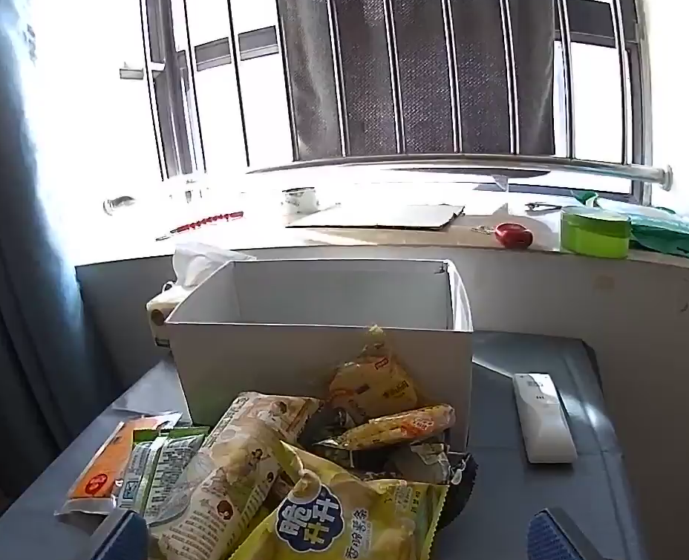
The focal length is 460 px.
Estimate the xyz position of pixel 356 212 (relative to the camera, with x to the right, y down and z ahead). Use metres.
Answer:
(0.021, -0.125, 0.839)

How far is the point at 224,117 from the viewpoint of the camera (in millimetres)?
1097

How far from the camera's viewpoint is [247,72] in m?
1.039

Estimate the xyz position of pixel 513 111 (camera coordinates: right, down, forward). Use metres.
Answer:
(0.361, -0.382, 0.907)

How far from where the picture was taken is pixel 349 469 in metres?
0.298

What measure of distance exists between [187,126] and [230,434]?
109.7 cm

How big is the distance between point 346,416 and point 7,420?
30.64 inches

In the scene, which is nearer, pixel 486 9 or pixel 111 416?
pixel 111 416

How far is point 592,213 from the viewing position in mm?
550

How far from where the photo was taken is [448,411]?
0.985ft

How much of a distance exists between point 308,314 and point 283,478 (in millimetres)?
312

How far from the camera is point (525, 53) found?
855 millimetres

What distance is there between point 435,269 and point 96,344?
2.070ft

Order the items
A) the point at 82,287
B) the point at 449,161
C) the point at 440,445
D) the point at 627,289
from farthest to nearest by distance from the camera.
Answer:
the point at 449,161 > the point at 82,287 > the point at 627,289 > the point at 440,445

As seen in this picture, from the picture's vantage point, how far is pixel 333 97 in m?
1.008

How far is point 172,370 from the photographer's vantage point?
0.574 metres

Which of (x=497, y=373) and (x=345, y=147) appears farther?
(x=345, y=147)

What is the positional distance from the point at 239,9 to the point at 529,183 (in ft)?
2.683

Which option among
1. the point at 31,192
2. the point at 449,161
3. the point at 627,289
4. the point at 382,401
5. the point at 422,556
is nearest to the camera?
the point at 422,556

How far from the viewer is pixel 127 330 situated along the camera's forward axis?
2.576 ft

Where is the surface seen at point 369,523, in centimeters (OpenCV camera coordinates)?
(1.5, 13.4, 22.8)

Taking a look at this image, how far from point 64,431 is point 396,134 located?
0.937m

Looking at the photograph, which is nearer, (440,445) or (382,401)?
(440,445)
